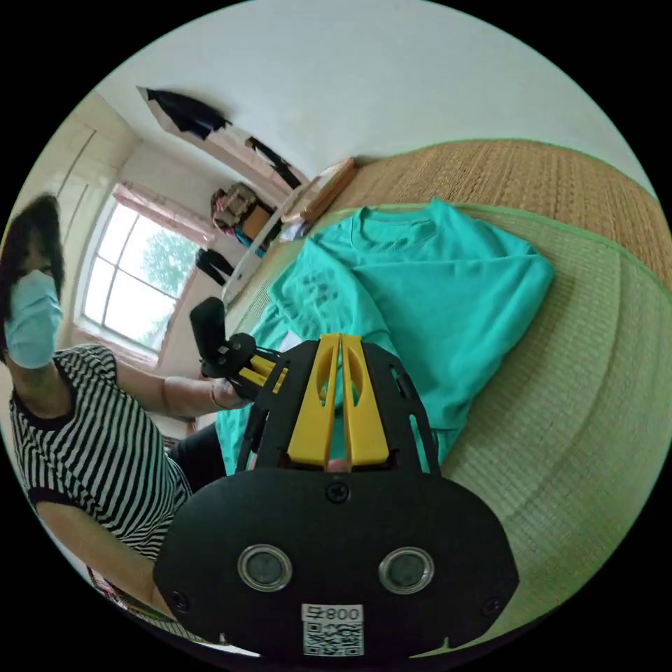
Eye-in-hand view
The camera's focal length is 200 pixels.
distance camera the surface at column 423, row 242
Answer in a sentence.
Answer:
The surface at column 423, row 242 has a depth from the camera of 30.9 centimetres.
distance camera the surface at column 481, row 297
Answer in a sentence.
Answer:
The surface at column 481, row 297 has a depth from the camera of 20.4 centimetres.
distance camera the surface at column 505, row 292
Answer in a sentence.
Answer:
The surface at column 505, row 292 has a depth from the camera of 17.7 centimetres.
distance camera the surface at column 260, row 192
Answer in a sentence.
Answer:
The surface at column 260, row 192 has a depth from the camera of 187.2 centimetres.
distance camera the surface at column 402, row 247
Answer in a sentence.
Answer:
The surface at column 402, row 247 has a depth from the camera of 34.1 centimetres.
